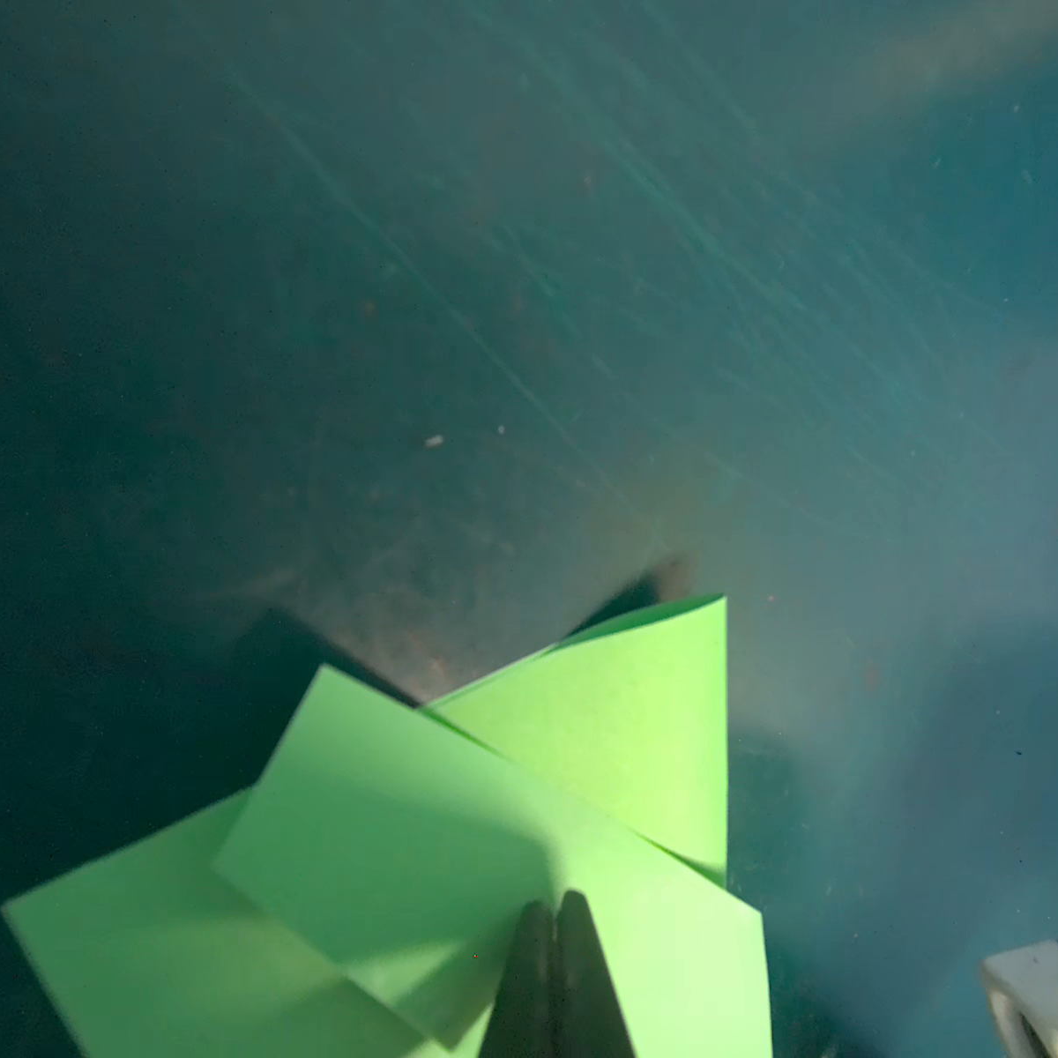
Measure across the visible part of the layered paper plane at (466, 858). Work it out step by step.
Real size ≈ 10.5 cm
Edge pixels: (4, 912), (725, 829)
Size in the image = √((725 − 4)² + (912 − 829)²) = 726 px
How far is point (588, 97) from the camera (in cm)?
7.4
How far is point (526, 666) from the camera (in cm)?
8.4
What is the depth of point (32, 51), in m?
0.046
